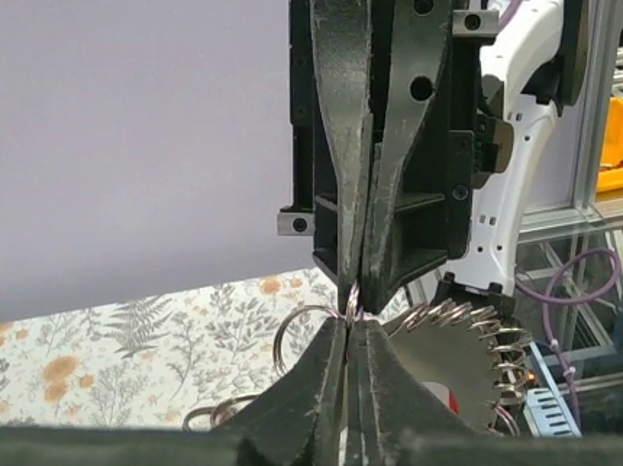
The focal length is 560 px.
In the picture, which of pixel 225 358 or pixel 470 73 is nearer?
pixel 470 73

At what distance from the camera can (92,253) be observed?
0.880 metres

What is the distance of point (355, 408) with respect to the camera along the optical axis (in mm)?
86

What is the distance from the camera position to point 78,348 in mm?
803

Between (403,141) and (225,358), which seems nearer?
(403,141)

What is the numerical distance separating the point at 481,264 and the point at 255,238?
1.416 feet

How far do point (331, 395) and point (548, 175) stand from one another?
836 millimetres

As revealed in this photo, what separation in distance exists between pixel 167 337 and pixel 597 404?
549 mm

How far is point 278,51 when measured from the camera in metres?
0.725

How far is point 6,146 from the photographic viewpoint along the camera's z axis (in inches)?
30.72

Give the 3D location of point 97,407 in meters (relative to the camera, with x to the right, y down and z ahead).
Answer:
(-0.262, 0.215, 0.703)

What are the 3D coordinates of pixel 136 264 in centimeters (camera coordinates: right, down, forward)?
(-26.9, 4.9, 89.4)

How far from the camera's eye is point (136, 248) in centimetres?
87.9

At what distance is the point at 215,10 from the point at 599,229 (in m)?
0.621

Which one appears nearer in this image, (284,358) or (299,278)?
(284,358)

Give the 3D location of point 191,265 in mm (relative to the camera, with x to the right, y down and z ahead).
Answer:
(-186, 52, 901)

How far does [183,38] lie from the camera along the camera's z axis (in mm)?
712

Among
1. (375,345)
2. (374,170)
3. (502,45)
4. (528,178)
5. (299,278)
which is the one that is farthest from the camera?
(299,278)

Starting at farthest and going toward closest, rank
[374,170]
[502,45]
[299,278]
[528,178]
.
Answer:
[299,278], [528,178], [502,45], [374,170]

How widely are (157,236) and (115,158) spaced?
0.134 meters

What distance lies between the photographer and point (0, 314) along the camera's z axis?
93.7 centimetres

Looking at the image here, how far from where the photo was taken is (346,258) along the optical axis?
0.153m

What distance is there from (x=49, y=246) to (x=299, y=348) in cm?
42.2
